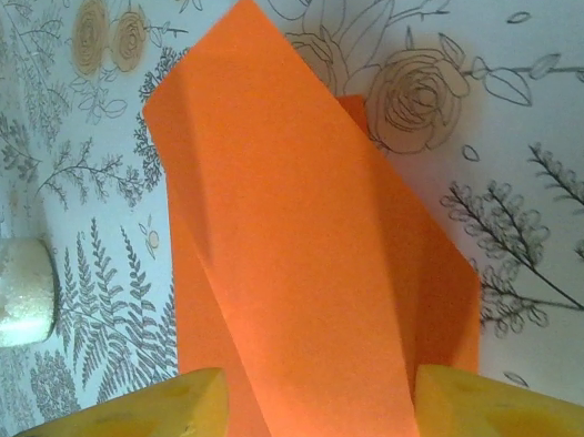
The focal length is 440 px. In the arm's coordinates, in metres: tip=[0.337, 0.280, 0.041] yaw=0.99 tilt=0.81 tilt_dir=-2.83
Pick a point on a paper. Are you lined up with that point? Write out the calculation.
Paper: at (329, 267)
Spot straight below the gripper: (331, 383)
Error right in the picture ≈ 0.001 m
Error up in the picture ≈ 0.026 m
Picture right, in the arm's axes = (cos(yaw), sin(yaw)) = (cos(0.99), sin(0.99)) = (0.549, 0.836)
Picture up, in the arm's axes = (-sin(yaw), cos(yaw)) = (-0.836, 0.549)
Move = error right × picture right + error up × picture up = 0.001 × (0.549, 0.836) + 0.026 × (-0.836, 0.549) = (-0.021, 0.015) m
Target = tip + move = (0.337, 0.280) + (-0.021, 0.015) = (0.316, 0.295) m
Length of the move = √((-0.021)² + 0.015²) = 0.026 m
Lined up (within 0.02 m)? 0.026 ≥ 0.02, so no
